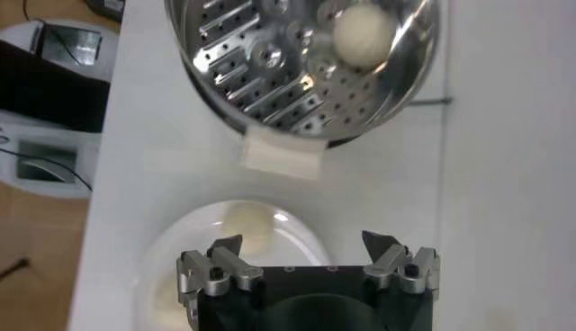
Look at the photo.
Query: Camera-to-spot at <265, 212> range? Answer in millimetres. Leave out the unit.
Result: 477
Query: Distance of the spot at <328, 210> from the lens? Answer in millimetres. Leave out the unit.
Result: 513
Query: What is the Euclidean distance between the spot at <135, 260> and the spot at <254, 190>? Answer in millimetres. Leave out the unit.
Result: 213
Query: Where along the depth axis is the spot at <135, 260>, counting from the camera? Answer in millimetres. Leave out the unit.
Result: 458
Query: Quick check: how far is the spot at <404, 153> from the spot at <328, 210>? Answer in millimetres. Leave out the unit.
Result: 179
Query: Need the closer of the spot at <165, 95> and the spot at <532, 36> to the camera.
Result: spot at <165, 95>
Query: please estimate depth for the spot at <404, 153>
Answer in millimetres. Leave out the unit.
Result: 543
